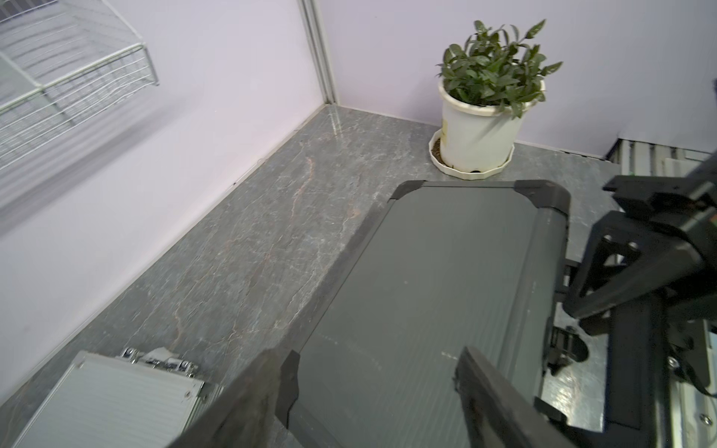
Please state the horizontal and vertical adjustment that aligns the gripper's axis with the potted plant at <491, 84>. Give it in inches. 7.4 in to the right; 3.5 in up
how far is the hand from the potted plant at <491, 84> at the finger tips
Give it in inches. 15.9 in
